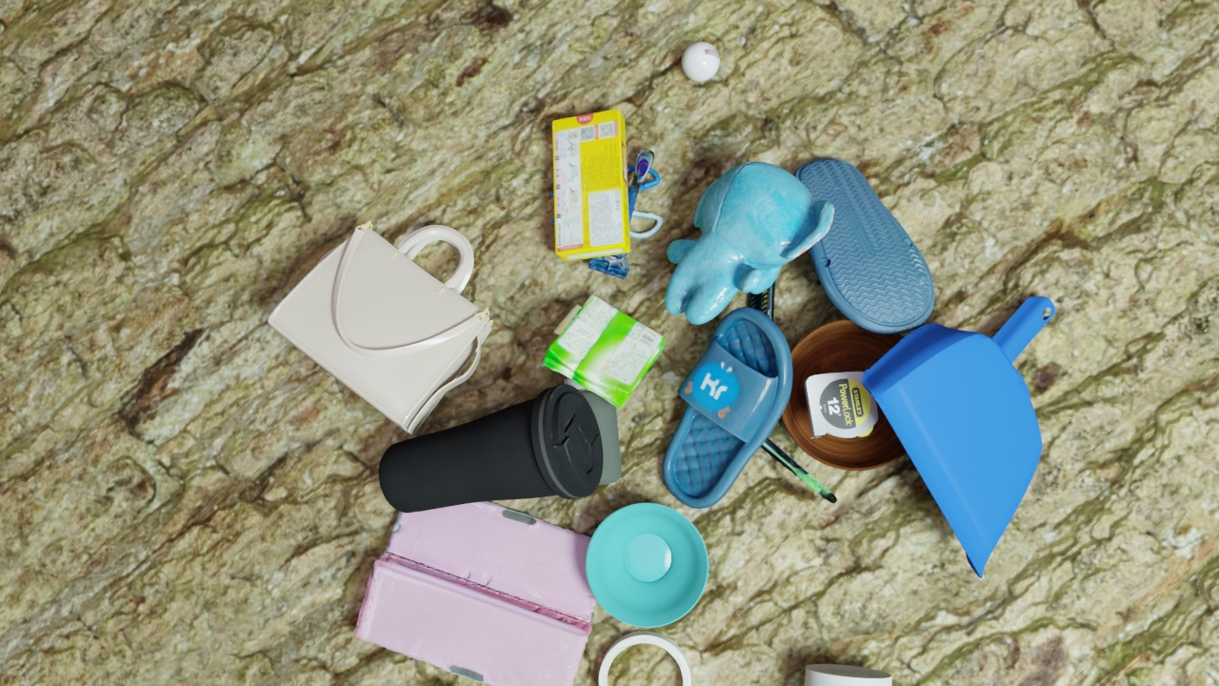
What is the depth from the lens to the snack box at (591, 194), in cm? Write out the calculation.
Opposite edges: (585, 114), (592, 258)
Actual size across the view ≈ 15.0 cm
Size in the image = √((592 - 585)² + (258 - 114)²) = 144 px
Focal length ≈ 870 px
Distance from the camera = focal length × actual size / size in the image = 870 × 15.0 / 144 = 90.6 cm
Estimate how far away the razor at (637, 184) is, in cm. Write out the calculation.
Opposite edges: (653, 151), (601, 273)
Actual size across the view ≈ 13.9 cm
Size in the image = √((653 - 601)² + (273 - 151)²) = 133 px
Distance from the camera = focal length × actual size / size in the image = 870 × 13.9 / 133 = 90.9 cm
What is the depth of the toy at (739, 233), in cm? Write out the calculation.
Opposite edges: (665, 308), (803, 184)
Actual size across the view ≈ 18.3 cm
Size in the image = √((803 - 665)² + (308 - 184)²) = 186 px
Distance from the camera = focal length × actual size / size in the image = 870 × 18.3 / 186 = 85.6 cm
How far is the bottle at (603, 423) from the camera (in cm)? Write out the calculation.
Opposite edges: (571, 380), (607, 485)
Actual size across the view ≈ 11.4 cm
Size in the image = √((607 - 571)² + (485 - 380)²) = 111 px
Distance from the camera = focal length × actual size / size in the image = 870 × 11.4 / 111 = 89.4 cm
